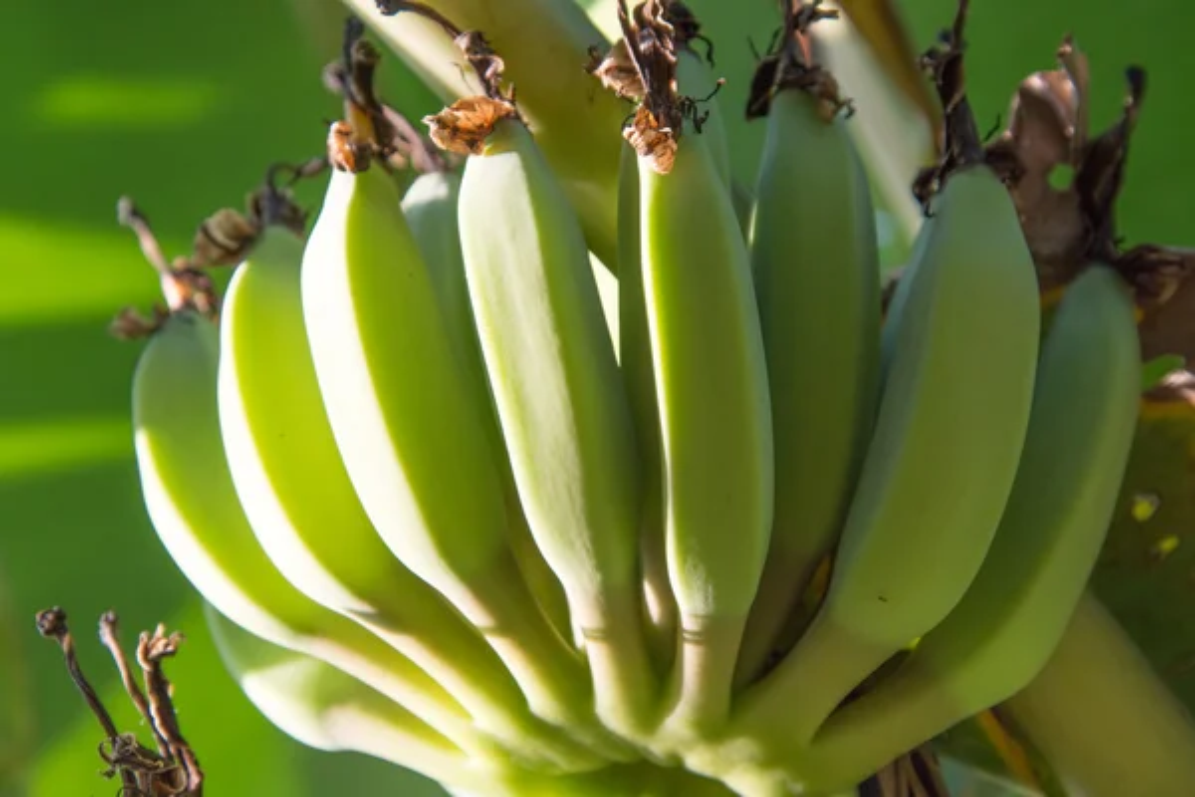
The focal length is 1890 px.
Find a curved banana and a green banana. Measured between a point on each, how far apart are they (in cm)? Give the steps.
Curved banana: pixel (423, 429), depth ~ 41.2 cm
Green banana: pixel (556, 405), depth ~ 40.1 cm
Gap in the image plane ~ 3.0 cm
Depth gap = 41.2 - 40.1 = 1.1 cm
Distance = sqrt(gap in the image plane**2 + depth gap**2) = sqrt(3.0**2 + 1.1**2) = 3.2 cm
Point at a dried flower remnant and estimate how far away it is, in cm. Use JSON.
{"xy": [172, 281], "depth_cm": 50.9}
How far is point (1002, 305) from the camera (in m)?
0.42
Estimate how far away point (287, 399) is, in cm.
44.5
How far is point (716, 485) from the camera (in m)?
0.40
